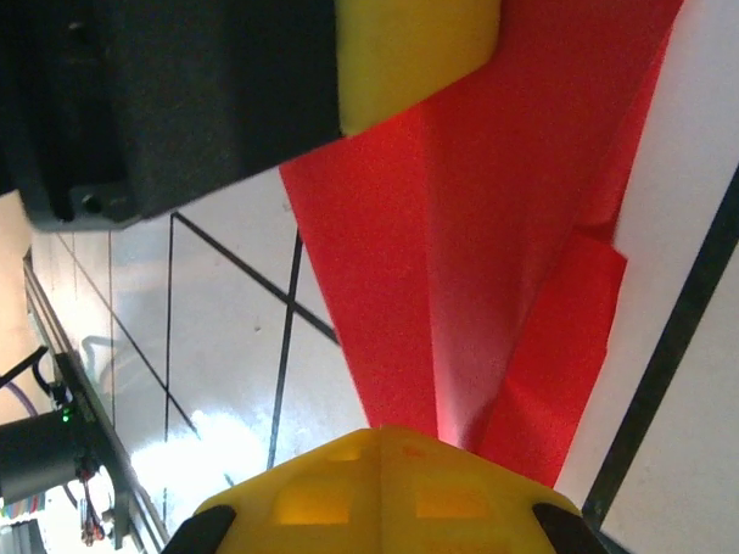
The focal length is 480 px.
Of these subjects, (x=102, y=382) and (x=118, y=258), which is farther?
(x=102, y=382)

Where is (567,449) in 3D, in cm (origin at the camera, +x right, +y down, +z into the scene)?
(3.7, 3.2, 9.0)

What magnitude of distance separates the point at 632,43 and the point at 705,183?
2.4 centimetres

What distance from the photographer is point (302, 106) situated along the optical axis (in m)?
0.069

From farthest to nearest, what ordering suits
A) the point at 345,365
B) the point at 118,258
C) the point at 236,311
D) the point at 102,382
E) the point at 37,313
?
the point at 37,313 > the point at 102,382 > the point at 118,258 > the point at 236,311 > the point at 345,365

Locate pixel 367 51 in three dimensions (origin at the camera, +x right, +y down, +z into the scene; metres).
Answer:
(0.000, -0.032, 0.067)

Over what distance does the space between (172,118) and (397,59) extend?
3.4cm

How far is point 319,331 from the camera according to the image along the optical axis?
14.4 cm

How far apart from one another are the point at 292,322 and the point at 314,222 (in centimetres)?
3.6

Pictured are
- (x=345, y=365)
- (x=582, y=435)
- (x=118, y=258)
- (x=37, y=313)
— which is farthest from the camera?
(x=37, y=313)

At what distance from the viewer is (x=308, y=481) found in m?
0.070

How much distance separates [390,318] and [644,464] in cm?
6.2

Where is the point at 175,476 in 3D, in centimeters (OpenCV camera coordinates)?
(-10.7, 11.0, 26.4)

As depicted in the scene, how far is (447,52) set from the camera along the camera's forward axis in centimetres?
7.8

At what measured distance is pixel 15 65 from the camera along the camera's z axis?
2.71 inches

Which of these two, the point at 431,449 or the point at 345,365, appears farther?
the point at 345,365

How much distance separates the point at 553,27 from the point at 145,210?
0.073 metres

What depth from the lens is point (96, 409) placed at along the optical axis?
0.388m

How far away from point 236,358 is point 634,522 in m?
0.144

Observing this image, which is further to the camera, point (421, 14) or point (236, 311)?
point (236, 311)

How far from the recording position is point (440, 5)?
73mm

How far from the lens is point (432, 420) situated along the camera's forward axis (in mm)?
115

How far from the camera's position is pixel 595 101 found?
0.078m
